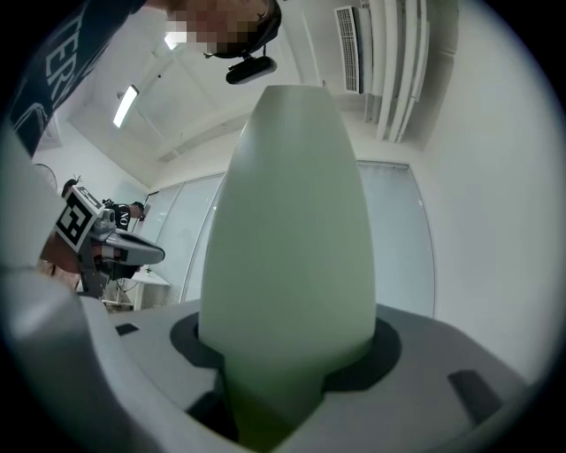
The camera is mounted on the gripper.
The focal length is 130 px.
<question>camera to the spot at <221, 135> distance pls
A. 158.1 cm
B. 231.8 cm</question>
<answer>B.</answer>
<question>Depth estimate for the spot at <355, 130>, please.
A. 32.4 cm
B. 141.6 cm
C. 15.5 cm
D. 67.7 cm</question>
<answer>B.</answer>
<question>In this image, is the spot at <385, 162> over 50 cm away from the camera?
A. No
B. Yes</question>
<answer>B.</answer>
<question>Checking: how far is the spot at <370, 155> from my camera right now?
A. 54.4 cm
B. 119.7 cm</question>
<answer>B.</answer>
